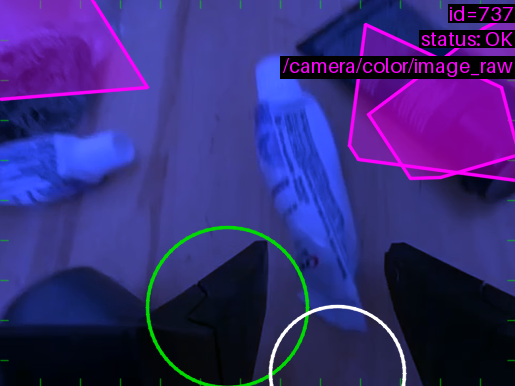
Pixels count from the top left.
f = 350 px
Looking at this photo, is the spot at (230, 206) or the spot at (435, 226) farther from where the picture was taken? spot at (230, 206)
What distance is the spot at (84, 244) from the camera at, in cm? 16.2
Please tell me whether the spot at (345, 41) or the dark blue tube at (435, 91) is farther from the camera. spot at (345, 41)
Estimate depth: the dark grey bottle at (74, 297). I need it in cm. 11.1
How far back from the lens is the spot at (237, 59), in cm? 16.3
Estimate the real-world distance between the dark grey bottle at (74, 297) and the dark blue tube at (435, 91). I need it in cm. 12.4
